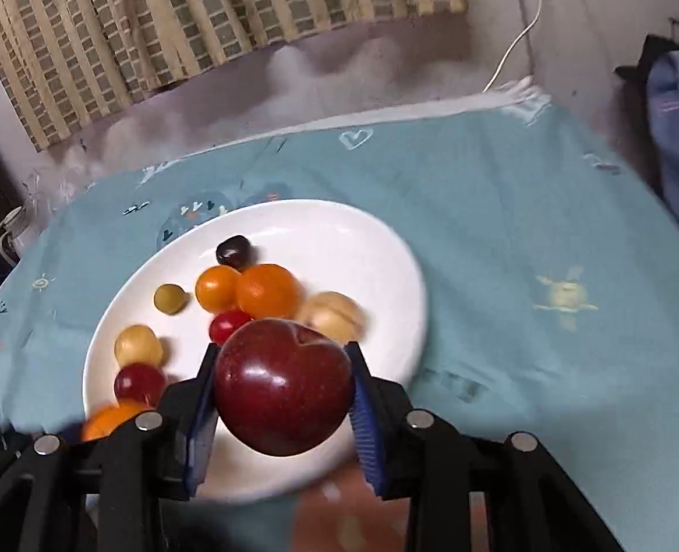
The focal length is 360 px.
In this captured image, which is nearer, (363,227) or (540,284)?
(540,284)

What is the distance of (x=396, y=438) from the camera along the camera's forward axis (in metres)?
0.075

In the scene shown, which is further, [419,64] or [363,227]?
[419,64]

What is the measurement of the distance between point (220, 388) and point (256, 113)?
1.012 m

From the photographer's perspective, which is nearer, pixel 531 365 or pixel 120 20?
pixel 531 365

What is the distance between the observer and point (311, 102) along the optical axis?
91.5 centimetres

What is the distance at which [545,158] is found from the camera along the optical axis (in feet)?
0.992

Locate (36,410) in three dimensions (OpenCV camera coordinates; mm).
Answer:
(-277, 134, 228)

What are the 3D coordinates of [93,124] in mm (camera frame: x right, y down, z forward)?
(-827, -524, 930)

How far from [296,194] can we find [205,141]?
81.5cm

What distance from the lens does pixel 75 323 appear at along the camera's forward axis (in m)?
0.304

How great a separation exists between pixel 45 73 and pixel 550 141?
1.300m

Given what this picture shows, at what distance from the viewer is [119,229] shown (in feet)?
1.388

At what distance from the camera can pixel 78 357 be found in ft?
0.884

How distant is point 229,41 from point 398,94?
470mm

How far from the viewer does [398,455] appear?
0.071m

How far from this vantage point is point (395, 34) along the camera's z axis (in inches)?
30.23

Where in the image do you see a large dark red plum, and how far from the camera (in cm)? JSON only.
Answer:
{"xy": [282, 388], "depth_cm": 8.4}
